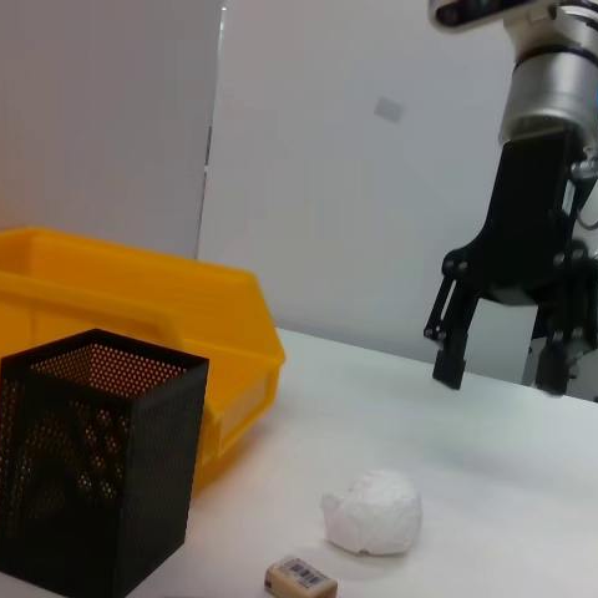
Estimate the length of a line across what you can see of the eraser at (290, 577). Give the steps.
Physical size: about 3.3 cm
Opposite edges: (265, 577), (329, 577)
Size in pixels = 329 - 265 = 64 px
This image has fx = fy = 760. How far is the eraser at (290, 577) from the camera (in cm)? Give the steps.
Depth = focal length * physical size / size in pixels = 760 * 3.3 / 64 = 39.2 cm
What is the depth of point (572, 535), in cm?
51.2
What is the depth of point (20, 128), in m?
0.56
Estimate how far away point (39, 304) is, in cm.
45.7
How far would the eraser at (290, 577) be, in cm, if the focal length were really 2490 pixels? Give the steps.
Depth = focal length * physical size / size in pixels = 2490 * 3.3 / 64 = 128.4 cm
